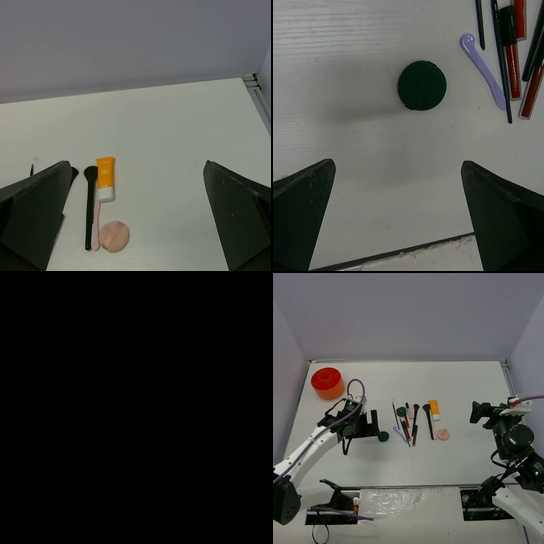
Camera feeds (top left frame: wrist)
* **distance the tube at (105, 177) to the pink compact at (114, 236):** 13.0 centimetres
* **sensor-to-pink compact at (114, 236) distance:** 43.5 centimetres
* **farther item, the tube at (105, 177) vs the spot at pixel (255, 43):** the spot at pixel (255, 43)
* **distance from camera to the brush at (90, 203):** 48.6 centimetres
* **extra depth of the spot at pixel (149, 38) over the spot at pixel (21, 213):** 54.1 centimetres
